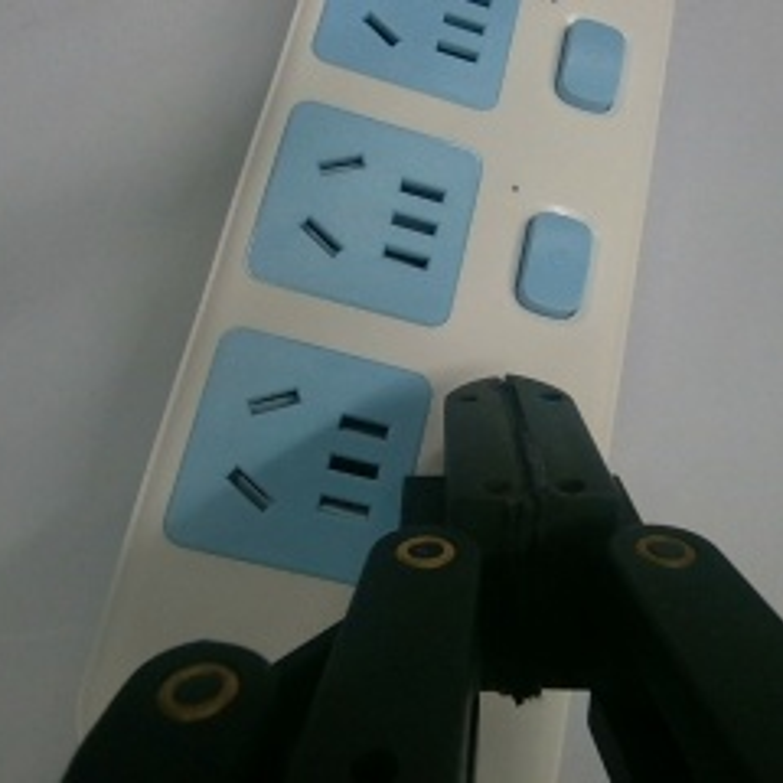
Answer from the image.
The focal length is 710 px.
> Tell me the width of the blue switch near x=559, y=259 in the real world. Report lengths in m.
0.013 m
> What distance is the power strip near x=350, y=246 from the camera at (m)?
0.119 m
